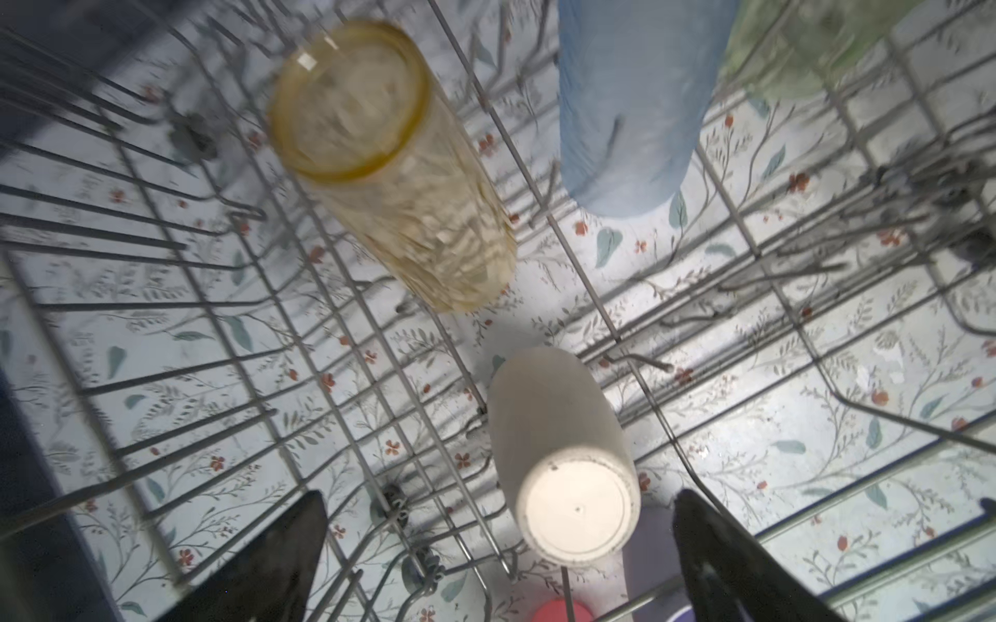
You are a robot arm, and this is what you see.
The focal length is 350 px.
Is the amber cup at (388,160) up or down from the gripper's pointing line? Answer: up
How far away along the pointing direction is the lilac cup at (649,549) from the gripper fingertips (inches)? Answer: about 2.9 in
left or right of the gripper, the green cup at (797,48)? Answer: right
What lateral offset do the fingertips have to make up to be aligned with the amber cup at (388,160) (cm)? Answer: 3.6 cm left
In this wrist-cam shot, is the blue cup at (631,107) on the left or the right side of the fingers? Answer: right
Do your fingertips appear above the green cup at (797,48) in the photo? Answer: no
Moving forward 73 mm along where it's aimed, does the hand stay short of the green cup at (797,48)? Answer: yes
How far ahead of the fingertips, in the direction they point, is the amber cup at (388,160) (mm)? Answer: about 61 mm
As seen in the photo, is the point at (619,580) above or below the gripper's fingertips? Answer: below
